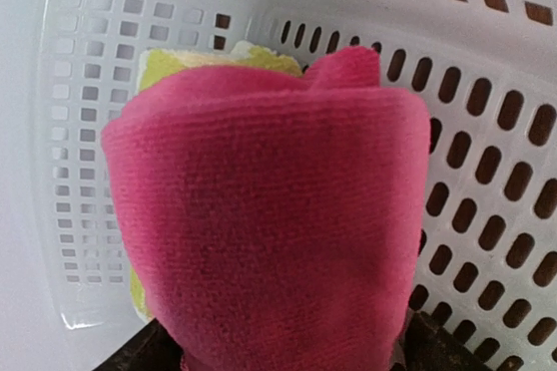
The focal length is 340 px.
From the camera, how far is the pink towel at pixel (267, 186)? 63 mm.
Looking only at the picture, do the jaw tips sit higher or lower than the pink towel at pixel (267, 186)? Lower.
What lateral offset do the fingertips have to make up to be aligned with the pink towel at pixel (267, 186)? Left by 5 mm.
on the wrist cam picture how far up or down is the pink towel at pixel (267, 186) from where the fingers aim Up by 56 mm.
